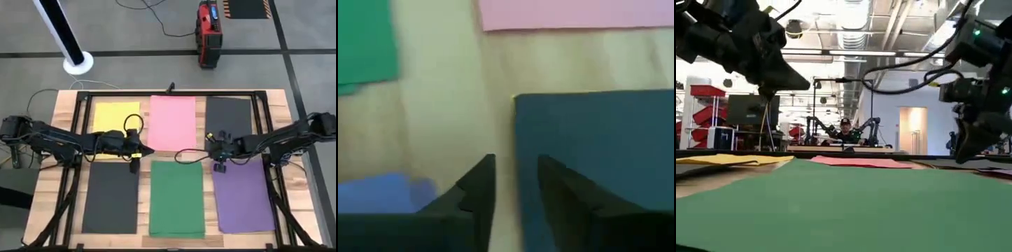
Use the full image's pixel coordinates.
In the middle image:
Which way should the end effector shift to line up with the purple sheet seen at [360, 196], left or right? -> Left.
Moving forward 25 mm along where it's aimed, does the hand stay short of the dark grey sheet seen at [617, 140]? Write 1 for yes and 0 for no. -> 1
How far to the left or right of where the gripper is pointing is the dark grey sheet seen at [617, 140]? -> Right 6.5 cm.
